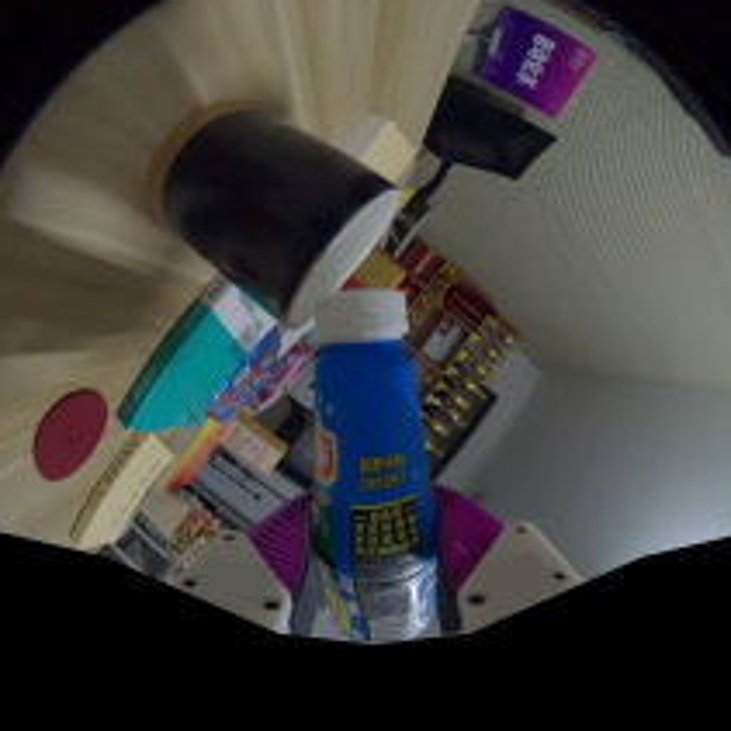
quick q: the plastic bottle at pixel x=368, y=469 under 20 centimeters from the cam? yes
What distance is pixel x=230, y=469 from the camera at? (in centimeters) 342.0 centimeters
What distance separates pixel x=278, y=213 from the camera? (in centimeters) 9.8 centimeters
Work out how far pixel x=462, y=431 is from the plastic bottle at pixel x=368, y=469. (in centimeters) 368.3 centimeters
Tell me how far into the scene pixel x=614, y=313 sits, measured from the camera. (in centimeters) 170.1 centimeters
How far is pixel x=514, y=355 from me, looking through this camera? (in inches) 137.3 inches
